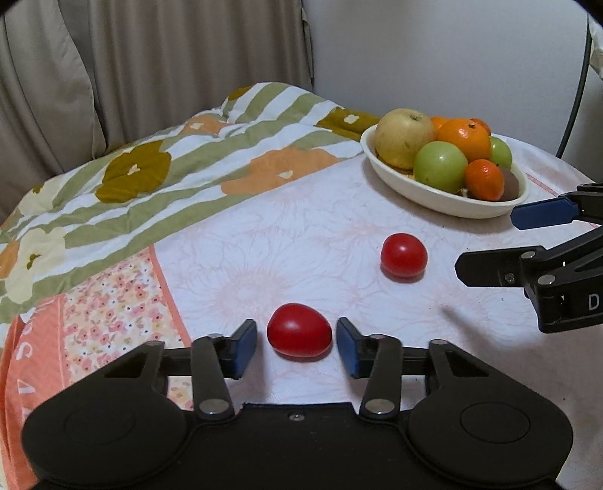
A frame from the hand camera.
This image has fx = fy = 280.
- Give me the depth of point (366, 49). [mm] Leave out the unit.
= 890
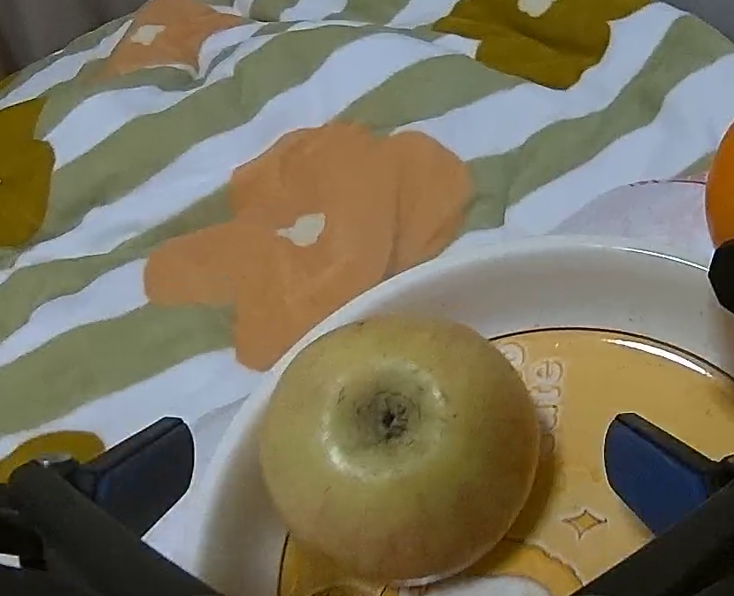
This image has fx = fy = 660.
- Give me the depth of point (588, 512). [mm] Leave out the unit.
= 178
